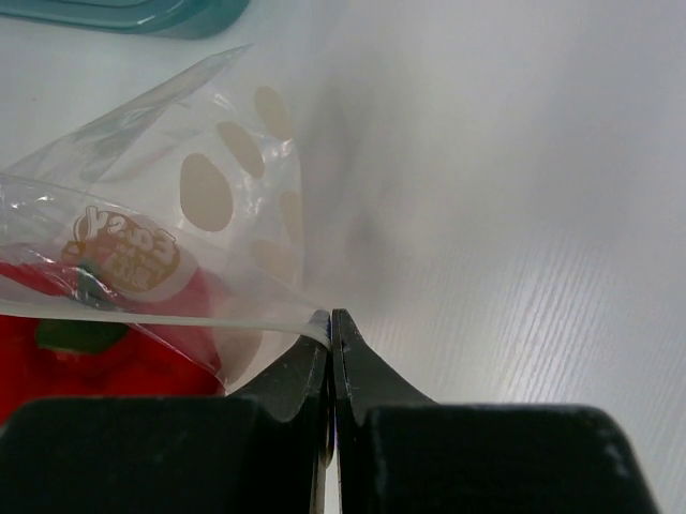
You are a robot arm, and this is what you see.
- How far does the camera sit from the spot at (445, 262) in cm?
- Somewhere near 29.6 cm.
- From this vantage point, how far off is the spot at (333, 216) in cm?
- It's 31.4 cm away.
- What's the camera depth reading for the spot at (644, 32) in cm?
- Roughly 25.9 cm.
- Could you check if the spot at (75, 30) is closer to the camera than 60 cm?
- Yes.
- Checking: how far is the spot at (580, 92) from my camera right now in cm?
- It's 26.9 cm away.
